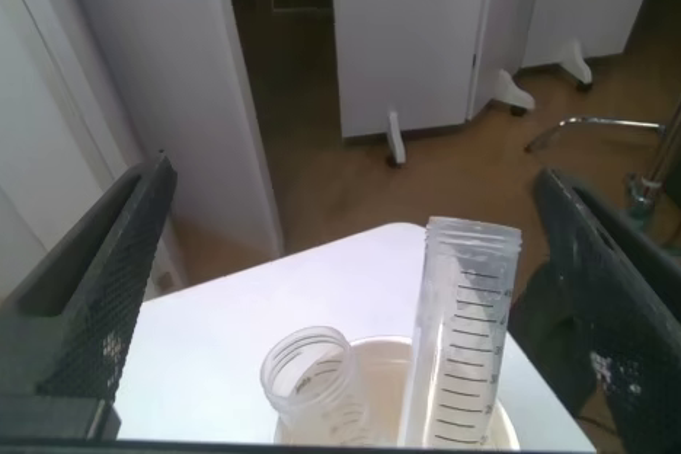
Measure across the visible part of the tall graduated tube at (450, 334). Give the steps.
True size ≈ 2.7 cm
Opposite edges: (415, 330), (503, 342)
Apparent size = √((503 − 415)² + (342 − 330)²) = 89 px
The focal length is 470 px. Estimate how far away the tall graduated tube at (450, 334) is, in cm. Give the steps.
Distance = focal length × true size / apparent size = 470 × 2.7 / 89 = 14.3 cm
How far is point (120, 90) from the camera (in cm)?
100.8
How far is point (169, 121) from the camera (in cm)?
103.6
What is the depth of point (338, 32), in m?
1.266
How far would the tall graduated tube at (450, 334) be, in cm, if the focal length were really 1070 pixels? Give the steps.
Distance = focal length × true size / apparent size = 1070 × 2.7 / 89 = 32.5 cm
